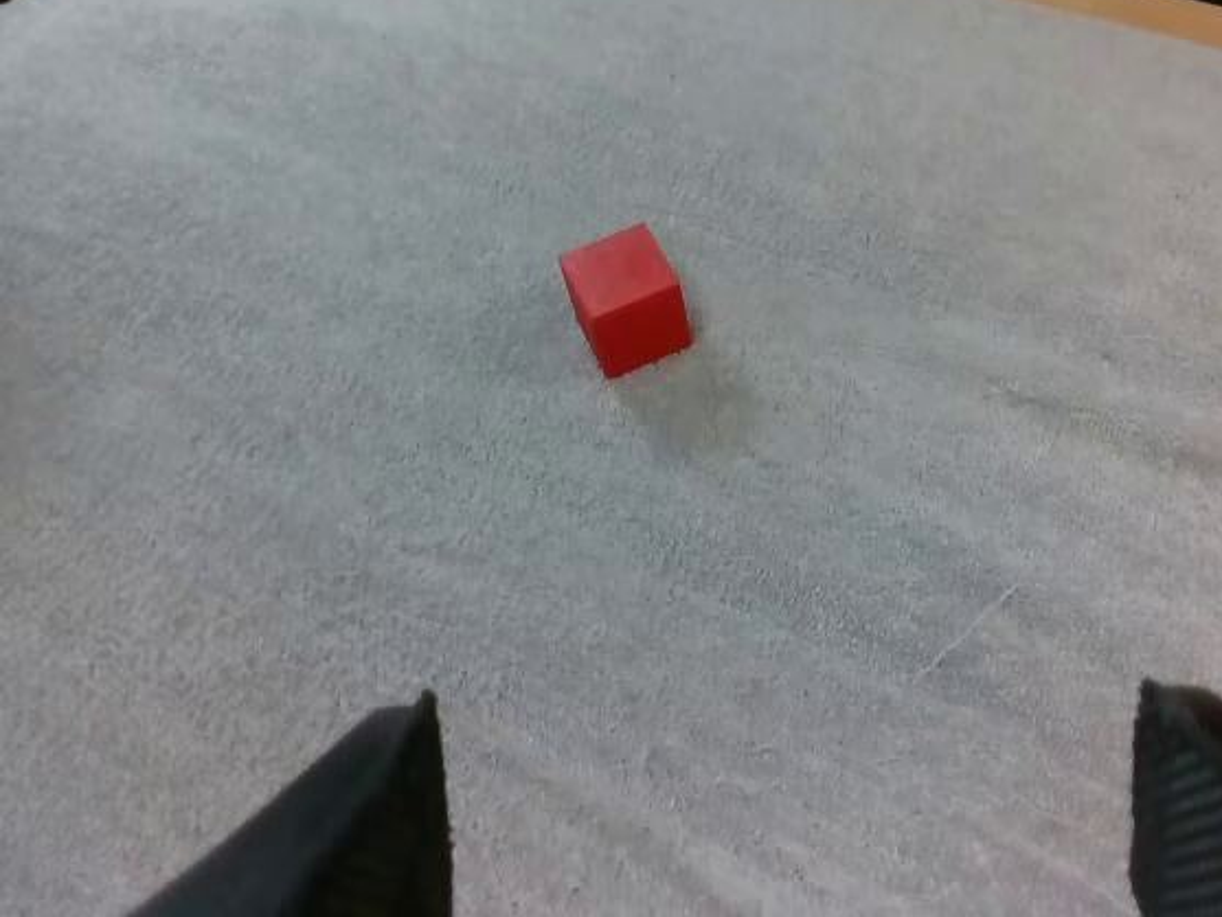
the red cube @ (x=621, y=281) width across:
4.1 centimeters
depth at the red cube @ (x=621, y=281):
52.6 centimeters
